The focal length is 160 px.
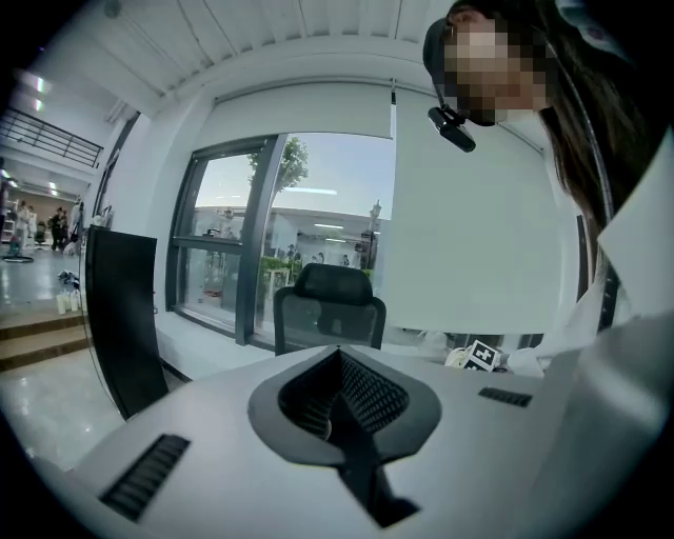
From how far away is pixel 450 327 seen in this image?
80.1 centimetres

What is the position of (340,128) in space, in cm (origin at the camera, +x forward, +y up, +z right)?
(85.3, 92.6, 2.7)

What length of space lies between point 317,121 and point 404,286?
1233 mm

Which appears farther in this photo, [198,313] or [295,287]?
[198,313]

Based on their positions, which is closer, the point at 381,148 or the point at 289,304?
the point at 289,304

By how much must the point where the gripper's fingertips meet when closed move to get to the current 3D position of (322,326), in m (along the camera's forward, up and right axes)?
(0.559, -0.202, -0.068)

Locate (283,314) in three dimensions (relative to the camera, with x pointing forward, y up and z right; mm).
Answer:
(663, -201, -231)

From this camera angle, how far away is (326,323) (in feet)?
2.228

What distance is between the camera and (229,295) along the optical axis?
3.625 feet

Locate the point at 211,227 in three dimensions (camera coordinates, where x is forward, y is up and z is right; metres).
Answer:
(1.065, 0.328, -1.009)

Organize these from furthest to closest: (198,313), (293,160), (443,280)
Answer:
(198,313)
(293,160)
(443,280)

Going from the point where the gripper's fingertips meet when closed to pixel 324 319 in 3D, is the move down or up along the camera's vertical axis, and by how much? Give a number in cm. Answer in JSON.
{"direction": "down", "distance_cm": 17.4}

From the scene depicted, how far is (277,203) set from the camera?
1.010 m

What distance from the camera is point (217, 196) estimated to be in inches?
41.61

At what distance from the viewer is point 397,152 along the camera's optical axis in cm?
83.1

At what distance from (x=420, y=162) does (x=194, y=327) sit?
6.644 feet

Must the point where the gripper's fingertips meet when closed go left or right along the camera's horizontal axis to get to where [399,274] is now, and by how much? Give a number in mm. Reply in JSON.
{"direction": "right", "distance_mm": 339}

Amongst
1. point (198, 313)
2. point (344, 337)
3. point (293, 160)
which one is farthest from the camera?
point (198, 313)

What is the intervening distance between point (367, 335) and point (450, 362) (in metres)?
0.664

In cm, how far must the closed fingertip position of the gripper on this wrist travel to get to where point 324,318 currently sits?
60.5

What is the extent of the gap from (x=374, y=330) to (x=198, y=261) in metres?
1.531

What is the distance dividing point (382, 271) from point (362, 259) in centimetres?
13.9

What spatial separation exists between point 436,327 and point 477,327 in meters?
0.312

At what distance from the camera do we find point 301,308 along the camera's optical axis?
68.7 cm

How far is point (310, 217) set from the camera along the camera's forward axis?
0.985m

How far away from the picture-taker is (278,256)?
1029 mm

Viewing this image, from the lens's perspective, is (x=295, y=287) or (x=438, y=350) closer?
(x=295, y=287)
